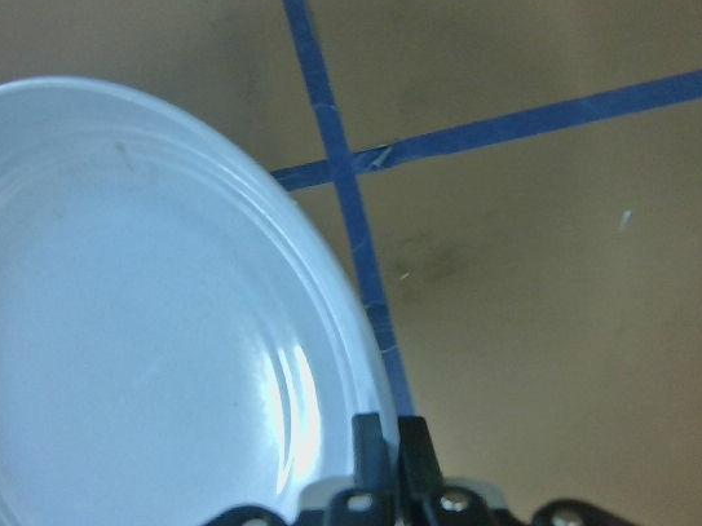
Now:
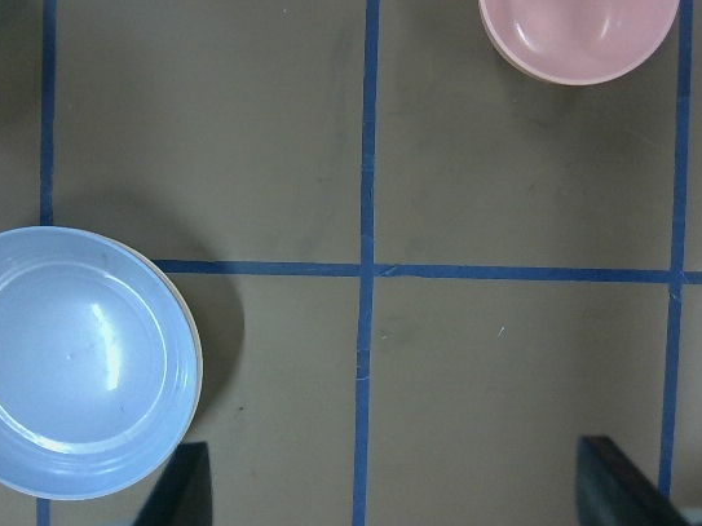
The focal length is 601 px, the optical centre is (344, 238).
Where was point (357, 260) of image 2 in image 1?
[323, 153]
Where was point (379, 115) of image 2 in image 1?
out of view
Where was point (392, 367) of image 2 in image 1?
[428, 325]
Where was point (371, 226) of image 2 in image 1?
[326, 85]
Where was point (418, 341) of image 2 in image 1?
[464, 273]
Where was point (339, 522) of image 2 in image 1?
out of view
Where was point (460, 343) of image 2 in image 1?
[545, 259]
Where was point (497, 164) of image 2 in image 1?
out of view
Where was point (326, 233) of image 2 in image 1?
[253, 119]
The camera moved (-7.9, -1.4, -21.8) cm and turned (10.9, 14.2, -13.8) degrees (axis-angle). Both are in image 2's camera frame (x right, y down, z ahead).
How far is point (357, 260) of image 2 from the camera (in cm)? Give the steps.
In image 1: (323, 153)
Lens distortion: small
With the camera's turn undone = (323, 153) rotated by (-10.9, -14.2, 13.8) degrees = (179, 245)
Shift in x = 179 - 357 = -178 px
Pixels from centre = 179 - 344 = -165 px
Depth = (focal length * move right - pixels from centre * move ahead) / shift = (601 * (-7.9) - (-165) * (-21.8)) / (-178) = (-4747.9 - 3597) / (-178) = -8344.9 / (-178) = 46.9 cm
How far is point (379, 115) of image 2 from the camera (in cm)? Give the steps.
In image 1: out of view, so can't triangulate
Depth ≈ 46.0 cm
